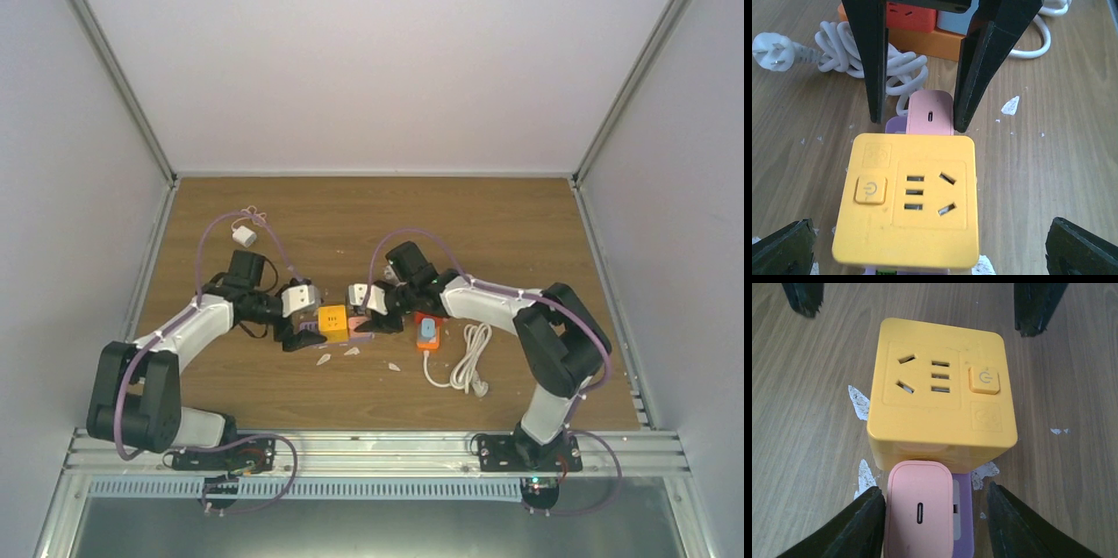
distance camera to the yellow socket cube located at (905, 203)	10.8 cm
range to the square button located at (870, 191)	10.8 cm
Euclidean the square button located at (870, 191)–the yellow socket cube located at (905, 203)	1.6 cm
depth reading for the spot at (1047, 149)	23.2 cm
